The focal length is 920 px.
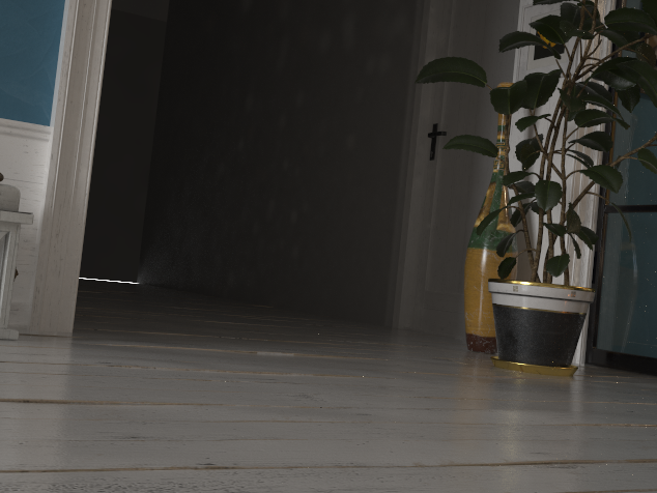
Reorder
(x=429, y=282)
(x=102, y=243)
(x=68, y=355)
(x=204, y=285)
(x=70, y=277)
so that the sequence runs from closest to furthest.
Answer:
(x=68, y=355), (x=70, y=277), (x=429, y=282), (x=204, y=285), (x=102, y=243)

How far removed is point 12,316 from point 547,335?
1655 mm

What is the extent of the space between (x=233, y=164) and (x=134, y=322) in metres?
3.98

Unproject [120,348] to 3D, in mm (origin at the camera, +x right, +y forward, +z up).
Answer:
(-541, 2396, -265)

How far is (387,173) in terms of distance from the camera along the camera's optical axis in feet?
17.6

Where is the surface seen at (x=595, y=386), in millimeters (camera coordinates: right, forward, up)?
(802, 2763, -421)

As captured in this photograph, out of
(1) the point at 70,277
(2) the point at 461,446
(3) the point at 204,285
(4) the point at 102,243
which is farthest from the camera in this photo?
(4) the point at 102,243

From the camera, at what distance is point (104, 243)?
29.1ft

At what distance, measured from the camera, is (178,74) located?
8.63m

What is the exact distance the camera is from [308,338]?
3.54 metres

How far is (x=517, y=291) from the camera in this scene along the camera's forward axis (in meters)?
2.99

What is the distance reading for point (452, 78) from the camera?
3.29 m

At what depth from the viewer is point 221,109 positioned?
7.64 meters

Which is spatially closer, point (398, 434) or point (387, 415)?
point (398, 434)

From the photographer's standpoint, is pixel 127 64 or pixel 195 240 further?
pixel 127 64

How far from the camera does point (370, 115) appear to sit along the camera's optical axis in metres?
5.58

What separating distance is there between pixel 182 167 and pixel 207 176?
618 millimetres

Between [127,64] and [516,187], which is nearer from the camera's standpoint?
[516,187]

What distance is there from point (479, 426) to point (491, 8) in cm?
363

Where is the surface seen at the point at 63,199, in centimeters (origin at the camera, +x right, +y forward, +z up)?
(-78, 269, 14)

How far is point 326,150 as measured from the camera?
19.7 feet

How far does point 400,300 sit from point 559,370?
222 cm

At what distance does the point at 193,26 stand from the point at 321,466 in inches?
304
